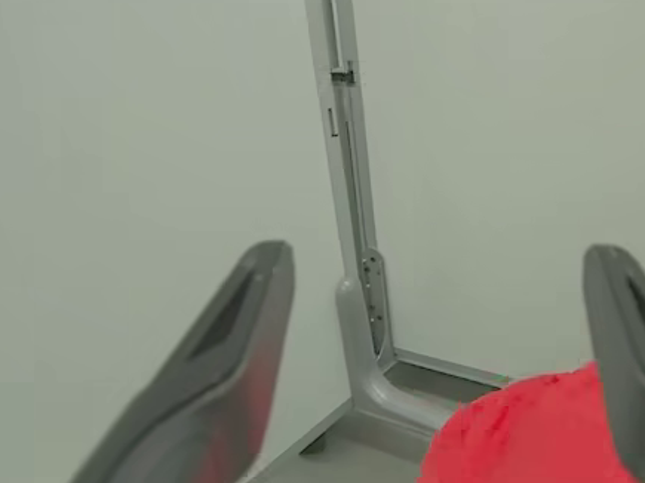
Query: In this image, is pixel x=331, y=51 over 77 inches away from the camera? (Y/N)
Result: N.
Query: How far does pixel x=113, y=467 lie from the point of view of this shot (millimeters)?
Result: Approximately 73 millimeters.
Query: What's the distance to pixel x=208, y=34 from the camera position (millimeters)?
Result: Approximately 711 millimeters.
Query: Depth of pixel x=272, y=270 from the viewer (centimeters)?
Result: Approximately 9.9 centimeters.
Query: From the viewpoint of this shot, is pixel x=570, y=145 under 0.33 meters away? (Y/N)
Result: N.
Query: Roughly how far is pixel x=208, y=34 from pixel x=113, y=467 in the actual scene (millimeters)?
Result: Approximately 681 millimeters.
